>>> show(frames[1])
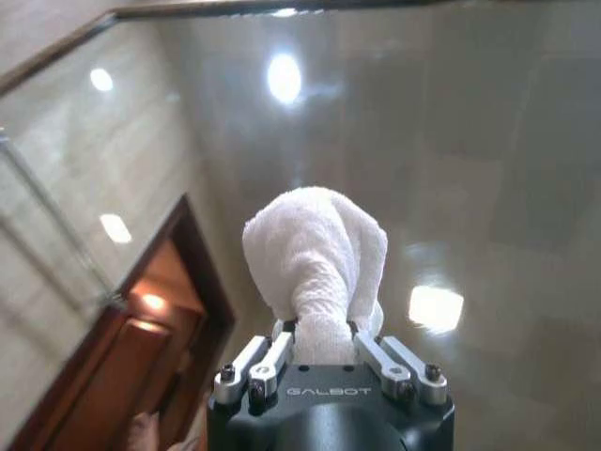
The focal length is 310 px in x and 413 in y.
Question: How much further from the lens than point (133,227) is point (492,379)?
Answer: approx. 1.4 feet

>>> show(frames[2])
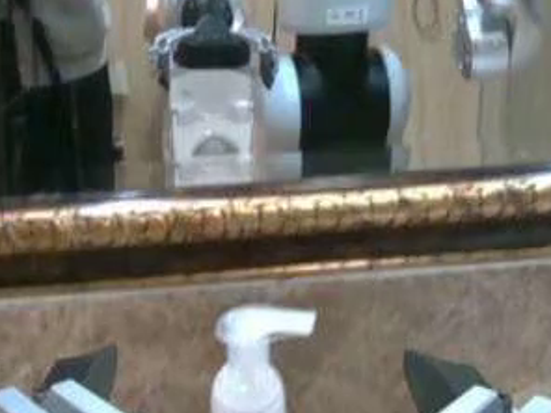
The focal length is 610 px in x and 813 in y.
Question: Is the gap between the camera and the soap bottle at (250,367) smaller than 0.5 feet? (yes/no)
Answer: no

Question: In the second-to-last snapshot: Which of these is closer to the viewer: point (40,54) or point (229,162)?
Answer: point (40,54)

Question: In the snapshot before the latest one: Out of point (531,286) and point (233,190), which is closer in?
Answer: point (531,286)

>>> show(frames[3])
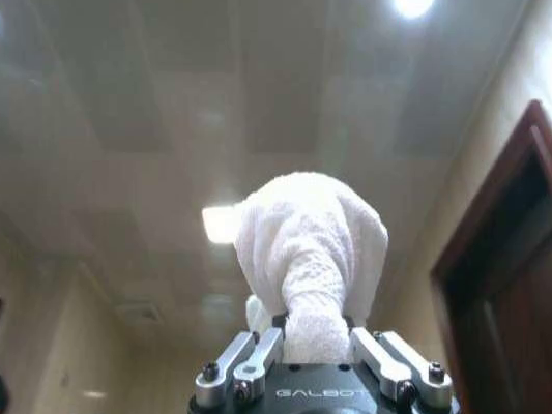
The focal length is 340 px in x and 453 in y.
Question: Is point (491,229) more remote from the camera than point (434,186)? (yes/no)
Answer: no

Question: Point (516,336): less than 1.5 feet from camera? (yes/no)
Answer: no

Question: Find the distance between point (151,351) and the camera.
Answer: approx. 8.8 feet

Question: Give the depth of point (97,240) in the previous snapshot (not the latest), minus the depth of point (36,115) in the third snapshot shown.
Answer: -3.2 feet

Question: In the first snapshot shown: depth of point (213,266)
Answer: approx. 5.8 feet

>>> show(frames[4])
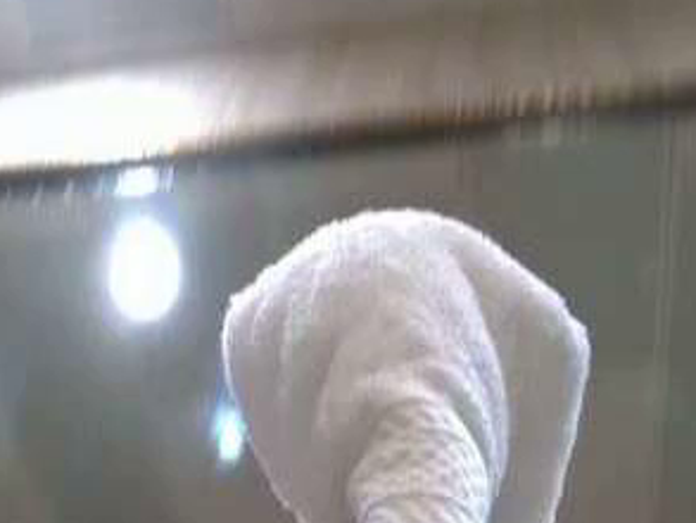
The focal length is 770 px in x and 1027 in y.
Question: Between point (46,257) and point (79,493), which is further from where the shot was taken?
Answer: point (79,493)

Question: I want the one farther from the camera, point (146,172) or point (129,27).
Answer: point (129,27)

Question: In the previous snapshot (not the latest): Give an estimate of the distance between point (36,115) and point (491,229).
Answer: approx. 5.4 feet

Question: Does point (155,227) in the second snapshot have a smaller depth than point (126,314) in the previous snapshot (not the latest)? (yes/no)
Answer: yes

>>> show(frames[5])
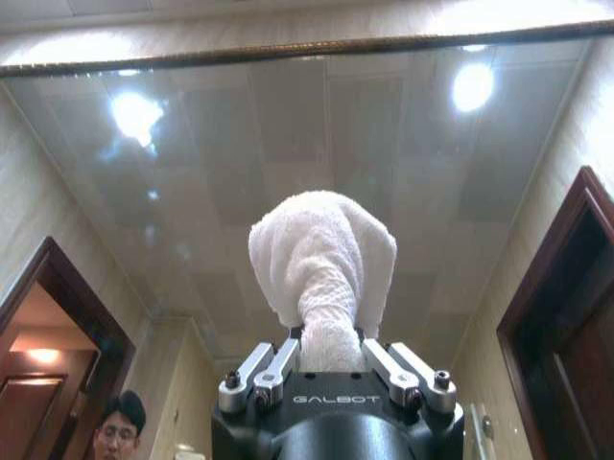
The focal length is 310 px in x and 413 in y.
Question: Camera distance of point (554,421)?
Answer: approx. 4.2 feet

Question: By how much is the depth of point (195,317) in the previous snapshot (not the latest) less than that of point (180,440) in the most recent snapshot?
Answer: 2.5 feet

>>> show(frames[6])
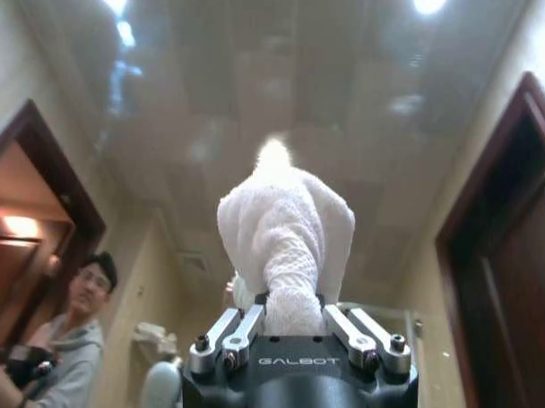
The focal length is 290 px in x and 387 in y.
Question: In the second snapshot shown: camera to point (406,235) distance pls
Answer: approx. 1.0 feet

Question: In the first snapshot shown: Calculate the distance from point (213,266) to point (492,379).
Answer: approx. 5.4 feet

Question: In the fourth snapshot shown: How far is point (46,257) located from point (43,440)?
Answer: approx. 1.1 feet

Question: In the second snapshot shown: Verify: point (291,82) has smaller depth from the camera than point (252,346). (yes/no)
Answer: no

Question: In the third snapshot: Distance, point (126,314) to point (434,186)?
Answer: approx. 6.8 feet

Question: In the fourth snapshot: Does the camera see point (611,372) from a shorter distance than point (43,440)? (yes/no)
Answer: yes

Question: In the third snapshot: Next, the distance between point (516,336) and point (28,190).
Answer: approx. 6.6 feet

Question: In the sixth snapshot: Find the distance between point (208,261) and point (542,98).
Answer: approx. 7.5 feet

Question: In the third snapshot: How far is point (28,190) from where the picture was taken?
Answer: approx. 5.0 feet

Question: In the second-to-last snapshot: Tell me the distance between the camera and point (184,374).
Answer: approx. 7.0 feet

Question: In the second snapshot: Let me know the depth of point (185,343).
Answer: approx. 1.0 feet

